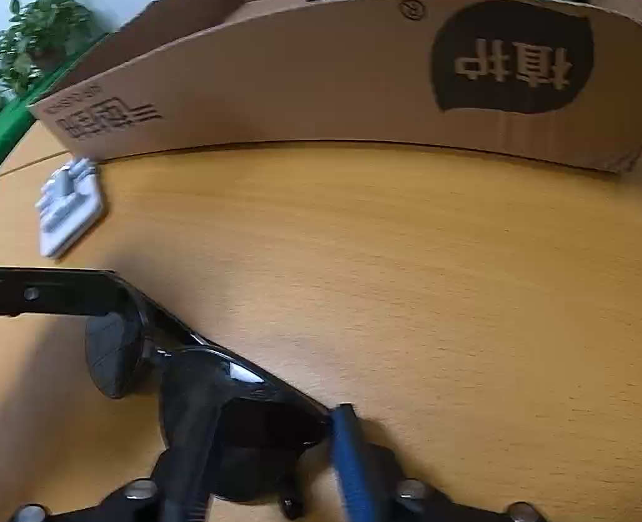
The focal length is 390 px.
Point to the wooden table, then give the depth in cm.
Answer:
(462, 319), 15.0 cm

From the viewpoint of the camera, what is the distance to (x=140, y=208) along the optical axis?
25.4 cm

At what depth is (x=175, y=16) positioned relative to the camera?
37.5 centimetres

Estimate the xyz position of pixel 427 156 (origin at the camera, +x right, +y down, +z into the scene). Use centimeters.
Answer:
(5.7, -5.7, 19.7)

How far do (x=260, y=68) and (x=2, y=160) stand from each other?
111.4 cm

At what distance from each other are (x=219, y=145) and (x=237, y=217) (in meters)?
0.077

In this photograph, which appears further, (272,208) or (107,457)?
(272,208)

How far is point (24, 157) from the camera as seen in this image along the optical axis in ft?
1.596

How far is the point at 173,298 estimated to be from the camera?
0.197 m

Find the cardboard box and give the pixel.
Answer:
(306, 82)

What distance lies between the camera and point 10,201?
407 mm

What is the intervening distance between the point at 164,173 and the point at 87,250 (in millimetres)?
82

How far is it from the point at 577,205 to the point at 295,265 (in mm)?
145

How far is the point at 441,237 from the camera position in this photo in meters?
0.172

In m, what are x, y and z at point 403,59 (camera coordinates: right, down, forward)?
(0.038, -0.089, 0.151)

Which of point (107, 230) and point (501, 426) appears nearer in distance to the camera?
point (501, 426)

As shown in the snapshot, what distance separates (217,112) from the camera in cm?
22.0

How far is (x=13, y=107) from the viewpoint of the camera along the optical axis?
3.401ft
